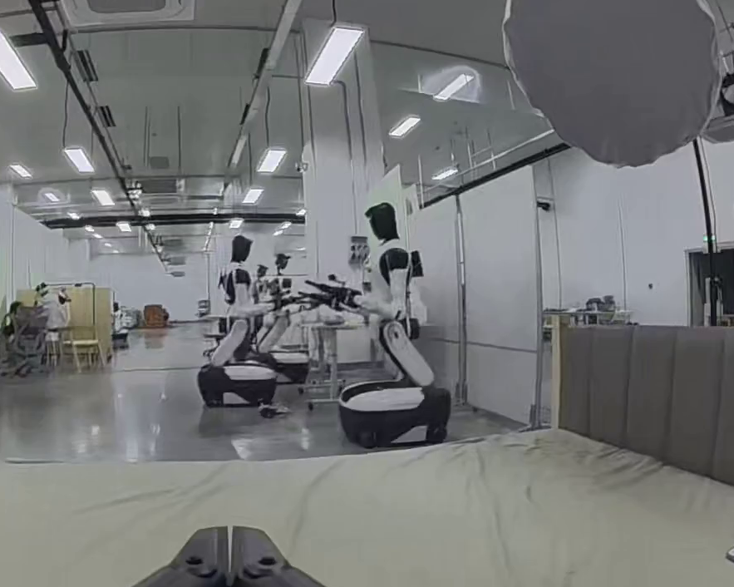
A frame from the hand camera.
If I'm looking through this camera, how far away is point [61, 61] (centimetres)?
roughly 393 centimeters
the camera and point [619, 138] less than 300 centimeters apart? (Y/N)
Y
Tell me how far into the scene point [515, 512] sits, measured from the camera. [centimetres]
roughly 89 centimeters
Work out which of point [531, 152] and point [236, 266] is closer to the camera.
point [236, 266]
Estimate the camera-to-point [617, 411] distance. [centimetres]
roughly 131 centimeters
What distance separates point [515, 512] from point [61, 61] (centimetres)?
roughly 550 centimeters
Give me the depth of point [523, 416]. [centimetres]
roughly 328 centimeters
